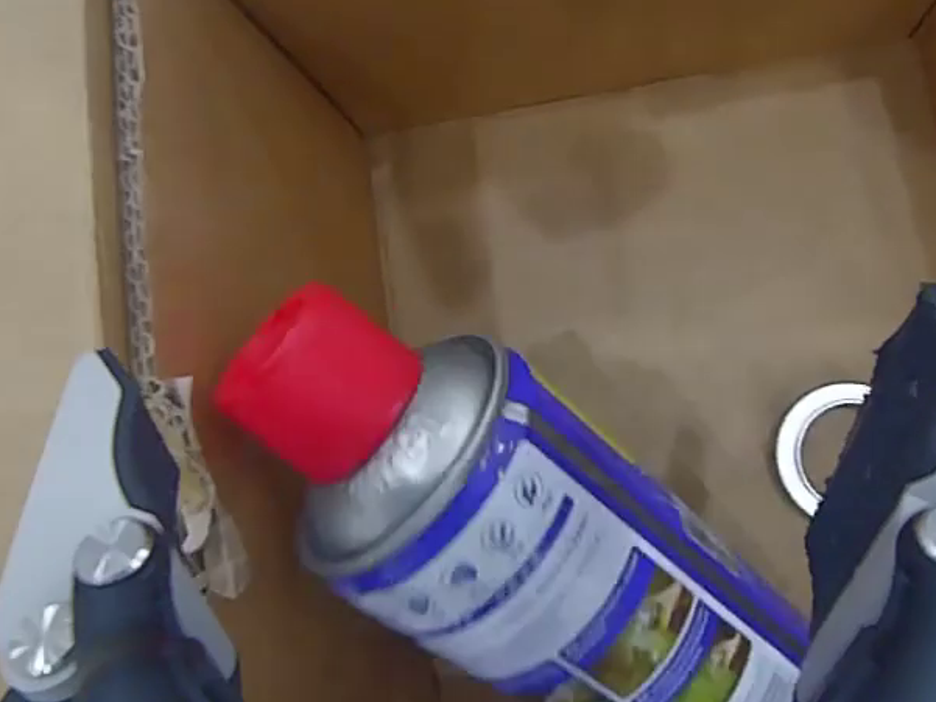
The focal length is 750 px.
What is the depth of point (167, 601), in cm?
7.8
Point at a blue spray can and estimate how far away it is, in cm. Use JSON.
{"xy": [536, 542], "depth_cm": 13.7}
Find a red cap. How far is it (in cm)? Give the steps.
Location: (318, 361)
Edge pixels: (268, 450), (371, 319)
Size in the image = sqrt((371 - 268)**2 + (450 - 319)**2) = 167 px
Real size ~ 3.2 cm
Depth = focal length * real size / size in the image = 750 * 3.2 / 167 = 14.4 cm
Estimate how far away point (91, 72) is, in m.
0.141
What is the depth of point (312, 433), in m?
0.139
